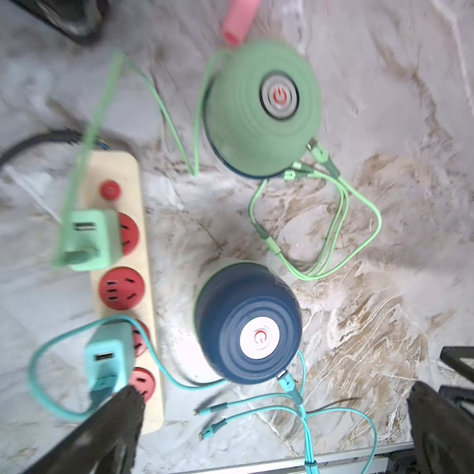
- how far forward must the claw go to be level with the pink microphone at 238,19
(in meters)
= 0.258
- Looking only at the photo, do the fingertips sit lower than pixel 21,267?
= yep
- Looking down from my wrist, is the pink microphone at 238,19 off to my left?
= yep
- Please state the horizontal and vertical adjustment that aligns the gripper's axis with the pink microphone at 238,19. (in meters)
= 0.034 left, then 0.155 up
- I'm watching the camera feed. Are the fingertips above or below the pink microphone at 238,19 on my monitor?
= below
